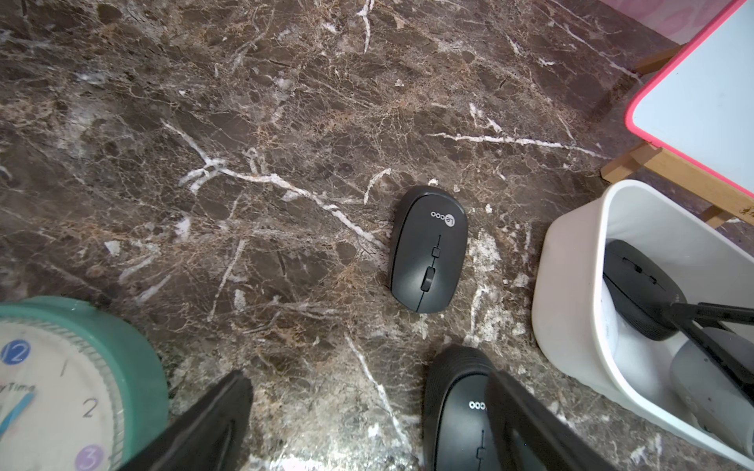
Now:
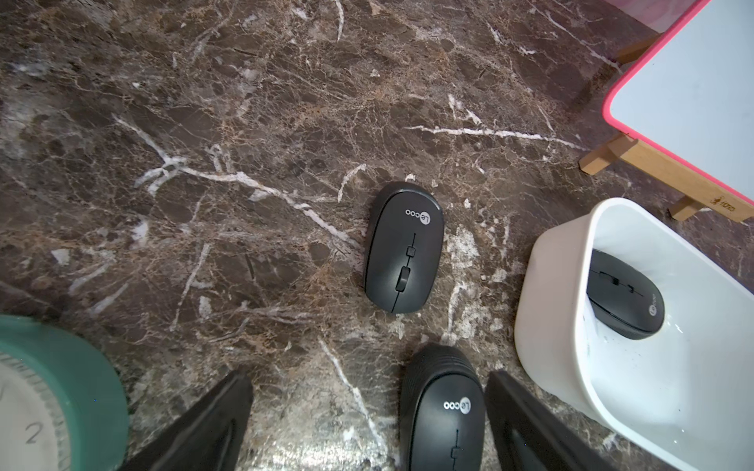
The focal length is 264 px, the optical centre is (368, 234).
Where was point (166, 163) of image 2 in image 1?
[207, 164]
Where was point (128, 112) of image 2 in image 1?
[174, 117]
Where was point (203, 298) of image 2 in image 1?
[238, 291]
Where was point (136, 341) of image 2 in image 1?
[176, 329]
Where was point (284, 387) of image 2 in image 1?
[312, 380]
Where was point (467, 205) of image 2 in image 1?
[488, 210]
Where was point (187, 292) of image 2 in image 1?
[223, 285]
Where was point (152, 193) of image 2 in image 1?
[194, 192]
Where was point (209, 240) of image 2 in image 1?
[244, 236]
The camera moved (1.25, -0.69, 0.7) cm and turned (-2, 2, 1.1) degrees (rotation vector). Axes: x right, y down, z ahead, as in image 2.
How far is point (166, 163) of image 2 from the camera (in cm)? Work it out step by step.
Match in image 1: (207, 164)
Lens distortion: small
Without the rotation = (207, 164) rotated by (2, -2, -1.1) degrees = (191, 156)
Disparity in x = 191 - 166 = 25 px
Pixels from centre = 191 - 368 = -177 px
Depth = (focal length × move right - pixels from centre × move ahead) / disparity = (264 × 1.25 - (-177) × 0.7) / 25 = (330 - (-123.9)) / 25 = 453.9 / 25 = 18.2 cm
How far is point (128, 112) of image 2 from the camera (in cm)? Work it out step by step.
Match in image 1: (174, 117)
Lens distortion: small
Without the rotation = (174, 117) rotated by (2, -2, -1.1) degrees = (154, 106)
Disparity in x = 154 - 128 = 26 px
Pixels from centre = 154 - 368 = -214 px
Depth = (focal length × move right - pixels from centre × move ahead) / disparity = (264 × 1.25 - (-214) × 0.7) / 26 = (330 - (-149.8)) / 26 = 479.8 / 26 = 18.5 cm
